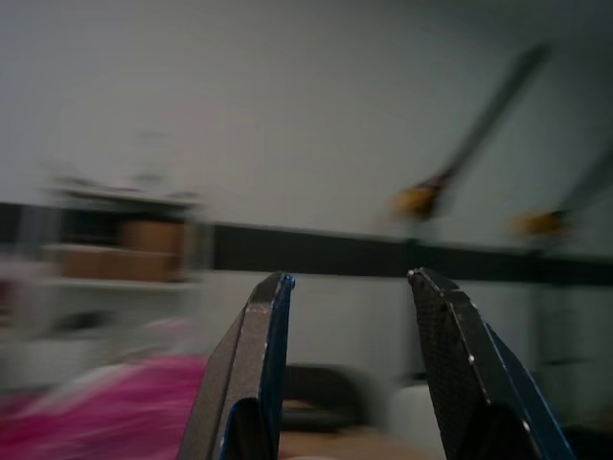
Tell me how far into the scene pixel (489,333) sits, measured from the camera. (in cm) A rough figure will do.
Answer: 7 centimetres
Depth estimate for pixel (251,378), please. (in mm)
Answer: 67 millimetres
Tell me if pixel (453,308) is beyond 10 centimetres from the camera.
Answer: no
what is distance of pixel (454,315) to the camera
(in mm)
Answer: 78 millimetres
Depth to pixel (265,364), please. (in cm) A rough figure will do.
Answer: 7 centimetres
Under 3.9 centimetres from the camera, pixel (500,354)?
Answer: no
